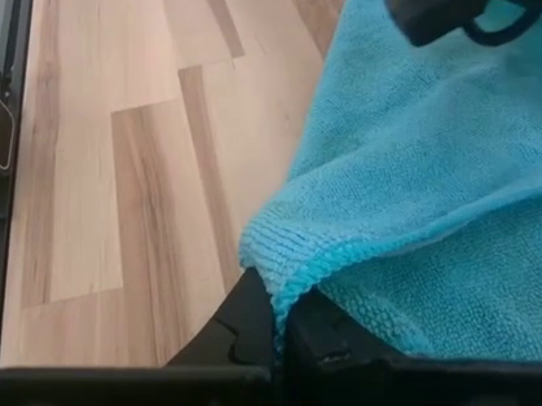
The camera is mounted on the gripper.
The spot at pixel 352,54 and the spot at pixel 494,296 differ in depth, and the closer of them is the spot at pixel 494,296.
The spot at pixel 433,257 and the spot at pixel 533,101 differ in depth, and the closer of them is the spot at pixel 433,257.
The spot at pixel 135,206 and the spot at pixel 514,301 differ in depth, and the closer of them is the spot at pixel 514,301.
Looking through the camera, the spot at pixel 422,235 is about 18 cm away.
